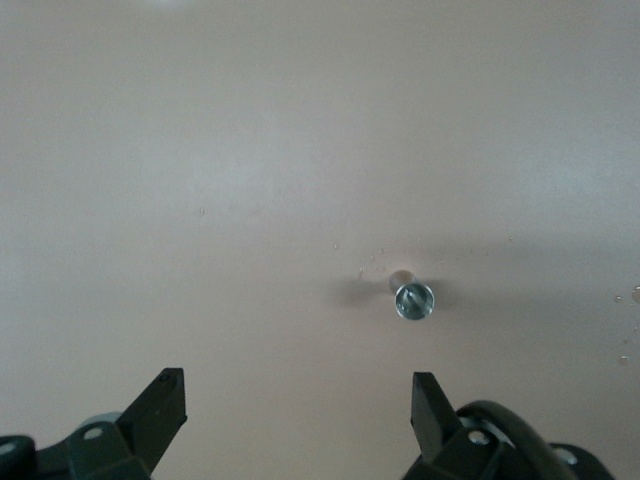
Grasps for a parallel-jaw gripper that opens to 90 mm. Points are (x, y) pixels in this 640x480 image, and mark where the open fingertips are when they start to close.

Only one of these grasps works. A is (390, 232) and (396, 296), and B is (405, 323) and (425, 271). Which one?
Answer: B

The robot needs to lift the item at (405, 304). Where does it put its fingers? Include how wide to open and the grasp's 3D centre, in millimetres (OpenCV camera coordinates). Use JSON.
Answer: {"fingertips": [[388, 310], [434, 283]], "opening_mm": 69, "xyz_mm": [115, 68, 504]}

